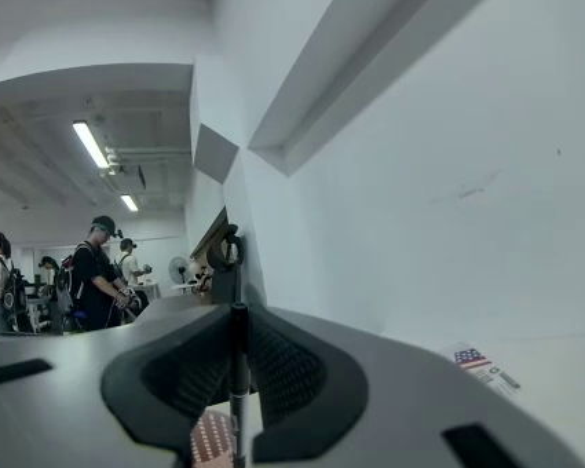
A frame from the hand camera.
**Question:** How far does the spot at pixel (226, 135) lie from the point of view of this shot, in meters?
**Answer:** 0.779 meters

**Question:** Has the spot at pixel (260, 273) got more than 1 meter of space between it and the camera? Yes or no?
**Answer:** No

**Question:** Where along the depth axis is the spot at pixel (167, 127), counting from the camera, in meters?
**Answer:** 2.467 meters

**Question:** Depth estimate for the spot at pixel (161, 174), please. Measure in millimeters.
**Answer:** 3655 millimeters

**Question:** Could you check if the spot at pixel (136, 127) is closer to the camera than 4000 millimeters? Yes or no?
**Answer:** Yes

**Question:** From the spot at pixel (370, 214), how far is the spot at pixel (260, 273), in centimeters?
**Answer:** 42.9 centimeters

